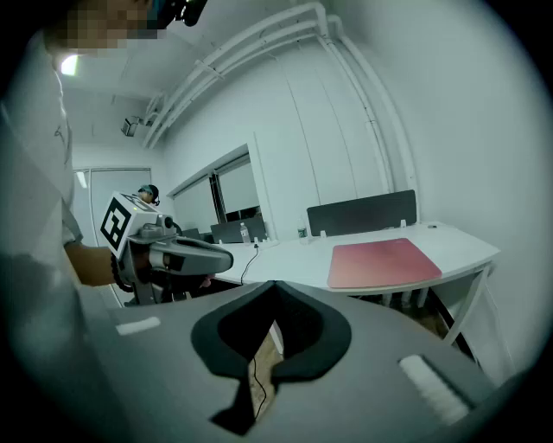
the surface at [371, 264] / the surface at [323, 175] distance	75.5 cm.
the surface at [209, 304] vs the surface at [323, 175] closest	The surface at [209, 304].
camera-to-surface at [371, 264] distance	47.5 cm.
